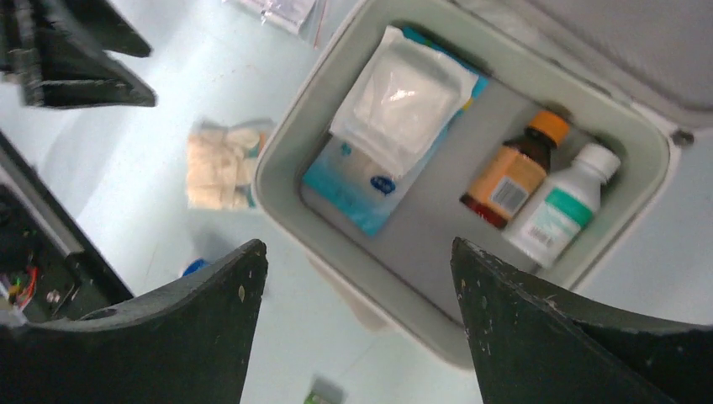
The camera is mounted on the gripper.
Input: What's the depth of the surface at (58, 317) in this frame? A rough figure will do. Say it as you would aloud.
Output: Forty-seven centimetres.
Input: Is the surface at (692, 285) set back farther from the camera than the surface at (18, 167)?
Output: No.
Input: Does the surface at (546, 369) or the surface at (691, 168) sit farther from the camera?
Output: The surface at (691, 168).
